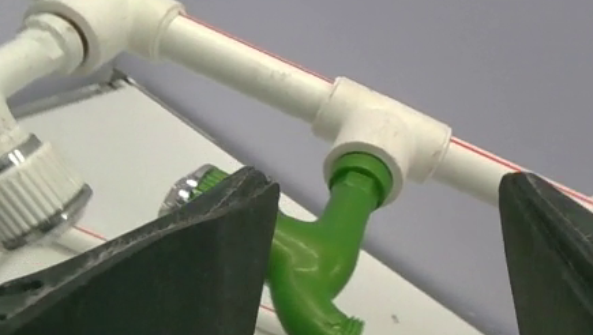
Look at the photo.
Between the spot at pixel (559, 25) and the spot at pixel (331, 30), the one that comes first in depth is the spot at pixel (559, 25).
The camera sees the spot at pixel (378, 79) at a depth of 71.6cm.
In this photo, of the spot at pixel (490, 188) and the spot at pixel (269, 232), the more distant one is the spot at pixel (490, 188).
